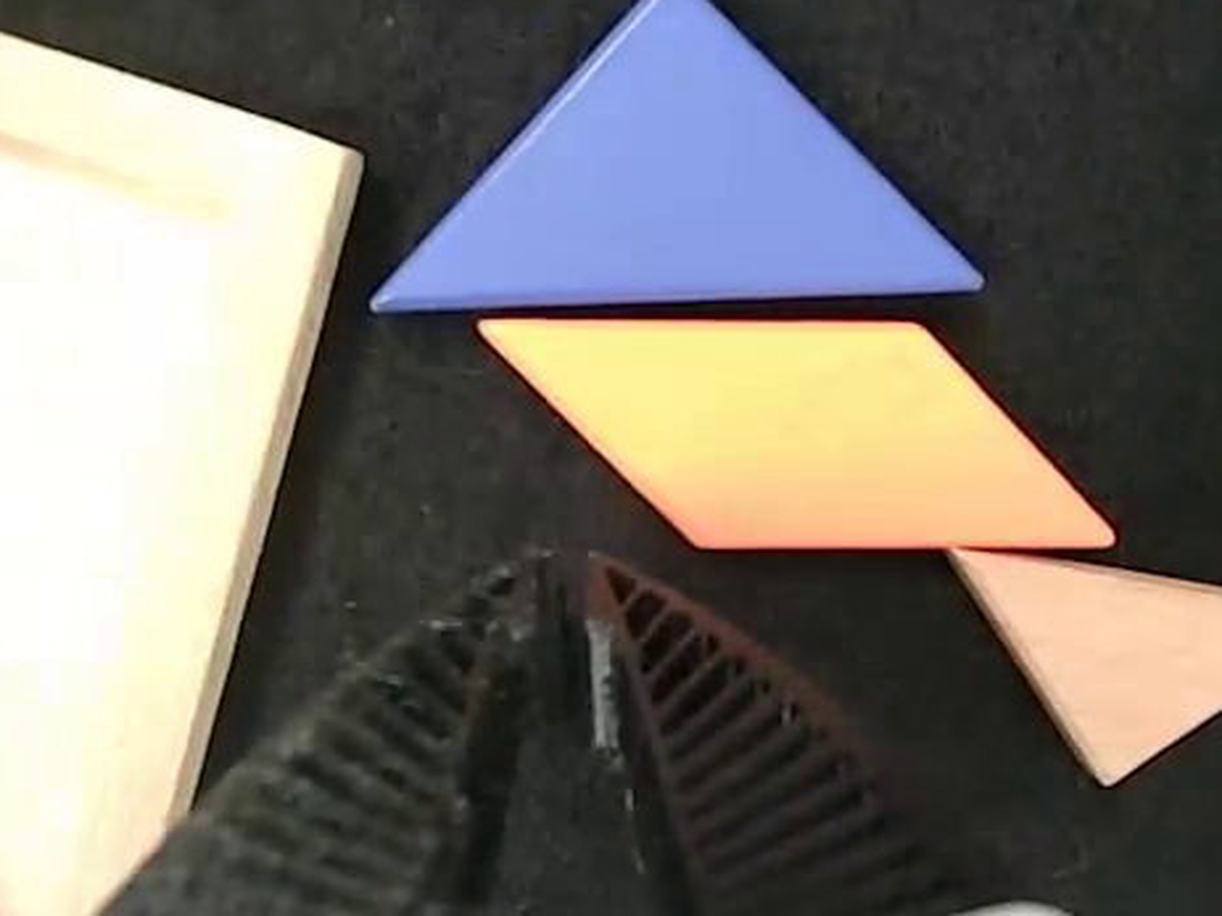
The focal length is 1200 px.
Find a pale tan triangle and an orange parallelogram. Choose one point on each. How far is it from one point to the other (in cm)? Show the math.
Pale tan triangle: at (1141, 645), depth ≈ 14.1 cm
Orange parallelogram: at (798, 434), depth ≈ 13.4 cm
Difference in the image plane ≈ 4.8 cm
Depth difference = 14.1 - 13.4 = 0.7 cm
Total distance = √(difference in the image plane² + depth difference²) = √(4.8² + 0.7²) = 4.9 cm
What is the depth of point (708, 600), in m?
0.14
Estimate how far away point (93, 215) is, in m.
0.13
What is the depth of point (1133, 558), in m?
0.15
